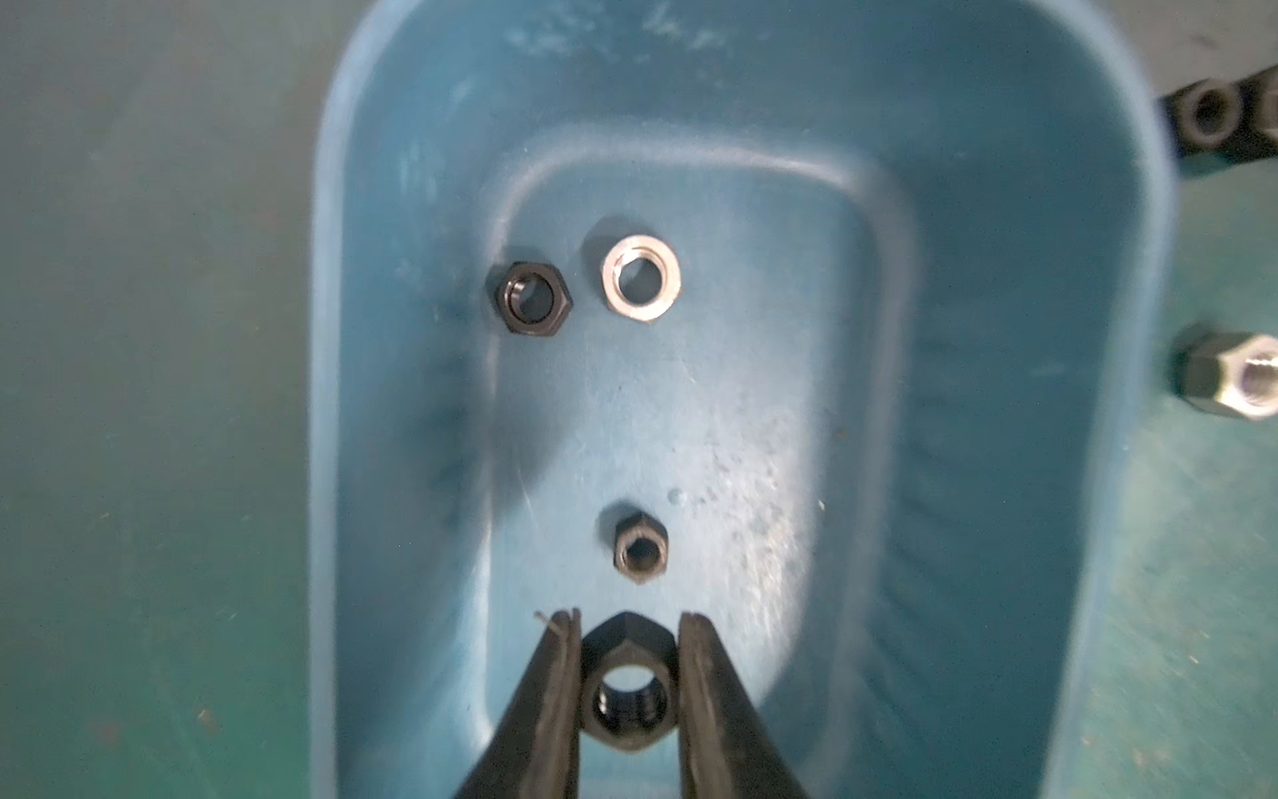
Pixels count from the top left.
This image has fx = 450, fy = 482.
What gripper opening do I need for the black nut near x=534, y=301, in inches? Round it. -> Just about 1 in.
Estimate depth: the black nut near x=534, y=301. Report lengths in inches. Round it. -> Maybe 5 in.
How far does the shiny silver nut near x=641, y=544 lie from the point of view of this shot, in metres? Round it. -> I'd estimate 0.15 m.
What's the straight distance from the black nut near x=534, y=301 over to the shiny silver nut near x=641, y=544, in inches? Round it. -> Looks like 3 in.
